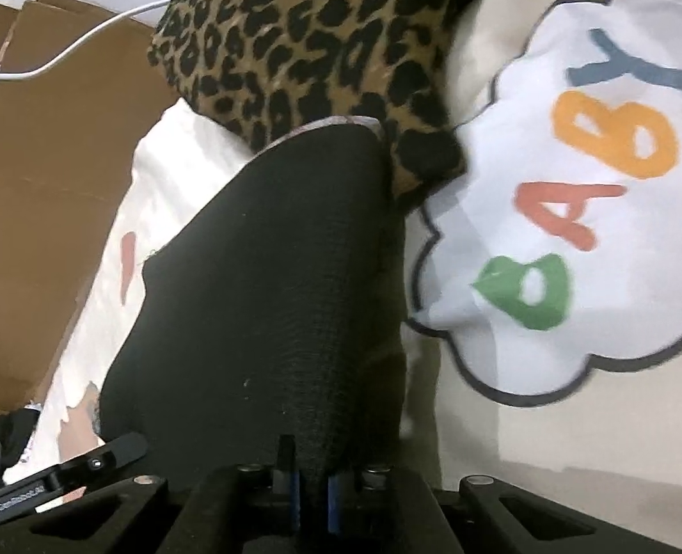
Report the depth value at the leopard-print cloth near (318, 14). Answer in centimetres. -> About 20.8 centimeters
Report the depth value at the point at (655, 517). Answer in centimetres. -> About 10.3 centimeters
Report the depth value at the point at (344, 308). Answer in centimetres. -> About 12.5 centimeters
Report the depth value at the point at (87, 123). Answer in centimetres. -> About 47.4 centimeters
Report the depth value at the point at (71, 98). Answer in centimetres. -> About 44.2 centimeters
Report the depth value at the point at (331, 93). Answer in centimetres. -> About 21.2 centimeters
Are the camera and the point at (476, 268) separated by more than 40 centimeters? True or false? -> False
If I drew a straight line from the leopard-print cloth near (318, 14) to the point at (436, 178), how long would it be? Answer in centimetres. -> About 10.6 centimeters
